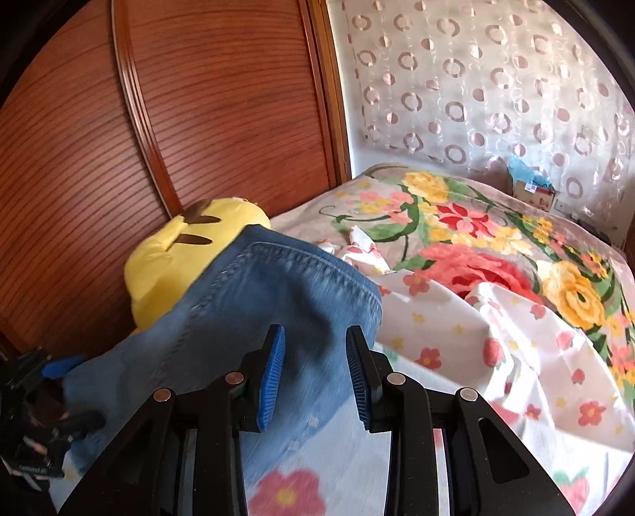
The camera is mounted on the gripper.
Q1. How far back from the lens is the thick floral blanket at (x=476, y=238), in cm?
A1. 67.5 centimetres

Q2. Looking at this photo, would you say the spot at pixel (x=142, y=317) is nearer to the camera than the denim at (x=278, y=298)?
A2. no

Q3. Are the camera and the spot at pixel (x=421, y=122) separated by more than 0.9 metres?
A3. yes

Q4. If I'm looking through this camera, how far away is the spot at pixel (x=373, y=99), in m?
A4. 1.452 metres

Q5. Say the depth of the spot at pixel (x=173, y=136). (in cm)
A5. 47.4 centimetres

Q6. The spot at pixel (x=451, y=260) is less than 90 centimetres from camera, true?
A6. yes

